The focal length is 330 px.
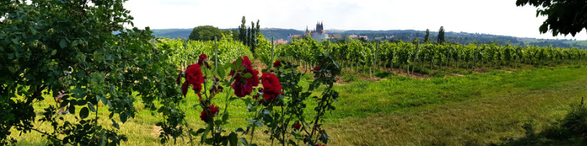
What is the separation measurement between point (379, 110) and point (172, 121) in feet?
19.8

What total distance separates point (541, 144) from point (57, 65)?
503 centimetres

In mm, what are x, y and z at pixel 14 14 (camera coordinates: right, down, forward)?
(-1680, -351, 1962)

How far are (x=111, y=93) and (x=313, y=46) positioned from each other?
53.6ft

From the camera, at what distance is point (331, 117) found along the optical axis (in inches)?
280

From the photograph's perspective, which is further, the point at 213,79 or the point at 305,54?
the point at 305,54

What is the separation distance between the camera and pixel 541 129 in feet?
15.5

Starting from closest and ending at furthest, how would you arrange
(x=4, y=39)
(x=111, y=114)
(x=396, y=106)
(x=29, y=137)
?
1. (x=4, y=39)
2. (x=111, y=114)
3. (x=29, y=137)
4. (x=396, y=106)

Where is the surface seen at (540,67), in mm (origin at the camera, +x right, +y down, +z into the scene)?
(19321, -430, 25380)

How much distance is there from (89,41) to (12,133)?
372cm

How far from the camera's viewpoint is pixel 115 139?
2.34 metres

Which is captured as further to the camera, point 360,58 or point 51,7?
point 360,58

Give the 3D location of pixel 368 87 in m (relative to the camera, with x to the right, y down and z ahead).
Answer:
(2.76, 0.52, 11.94)

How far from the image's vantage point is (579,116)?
468 cm

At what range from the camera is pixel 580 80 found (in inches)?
547

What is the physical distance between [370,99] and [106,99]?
26.8 feet

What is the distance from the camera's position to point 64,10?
7.47 feet

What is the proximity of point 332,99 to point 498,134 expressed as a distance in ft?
10.9

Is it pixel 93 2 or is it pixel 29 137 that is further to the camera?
pixel 29 137

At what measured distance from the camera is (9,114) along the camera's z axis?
2.01m

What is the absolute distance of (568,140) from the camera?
413 cm

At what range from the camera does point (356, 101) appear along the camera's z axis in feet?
29.9

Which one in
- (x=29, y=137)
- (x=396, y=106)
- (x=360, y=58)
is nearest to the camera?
(x=29, y=137)
